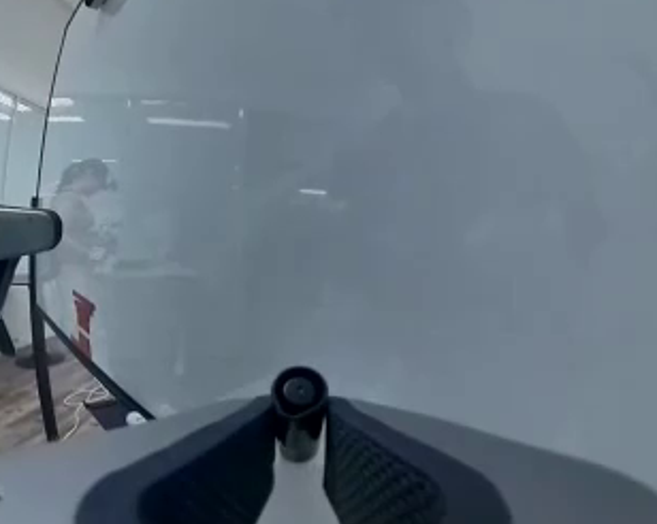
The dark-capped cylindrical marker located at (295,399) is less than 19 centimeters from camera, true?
Yes.
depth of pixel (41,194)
Roughly 67 centimeters.
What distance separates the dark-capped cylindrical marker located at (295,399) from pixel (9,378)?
Roughly 342 centimeters.
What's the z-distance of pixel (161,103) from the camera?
Roughly 28 centimeters.
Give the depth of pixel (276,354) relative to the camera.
Roughly 20 centimeters.
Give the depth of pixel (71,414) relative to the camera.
Roughly 167 centimeters.
